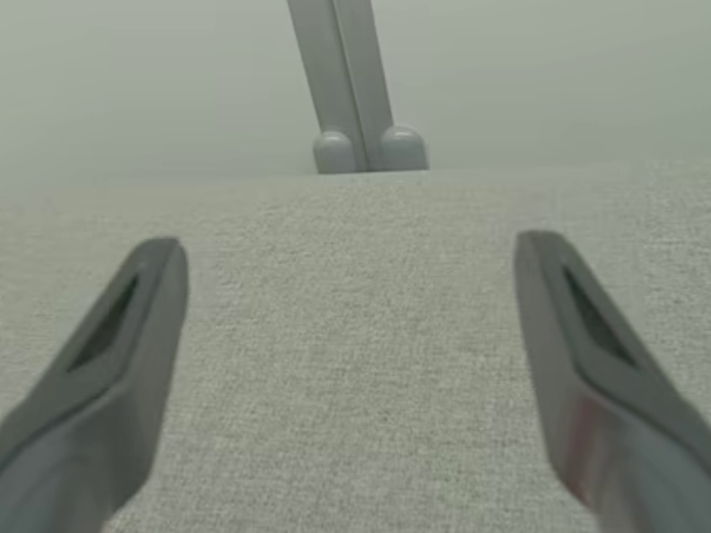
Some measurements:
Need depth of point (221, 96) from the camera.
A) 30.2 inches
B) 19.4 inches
A)
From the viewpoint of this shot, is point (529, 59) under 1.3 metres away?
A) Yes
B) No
A)
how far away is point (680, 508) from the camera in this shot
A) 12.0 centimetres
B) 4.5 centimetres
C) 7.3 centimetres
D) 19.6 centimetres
C)
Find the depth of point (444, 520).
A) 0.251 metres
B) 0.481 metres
A)
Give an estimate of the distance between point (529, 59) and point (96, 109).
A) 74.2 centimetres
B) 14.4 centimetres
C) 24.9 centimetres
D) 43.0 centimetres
D)
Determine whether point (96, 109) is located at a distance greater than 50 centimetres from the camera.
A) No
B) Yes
B)
